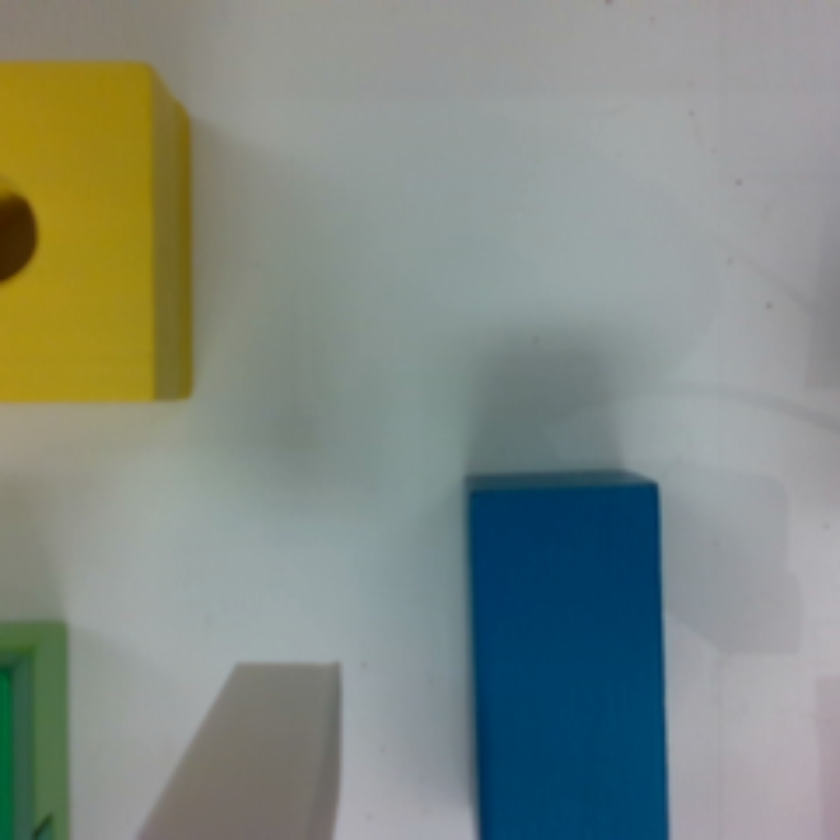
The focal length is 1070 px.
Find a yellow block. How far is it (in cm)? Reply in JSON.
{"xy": [12, 197], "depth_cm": 17.1}
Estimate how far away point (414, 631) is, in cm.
18.9
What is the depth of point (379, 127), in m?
0.19
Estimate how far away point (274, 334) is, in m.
0.19
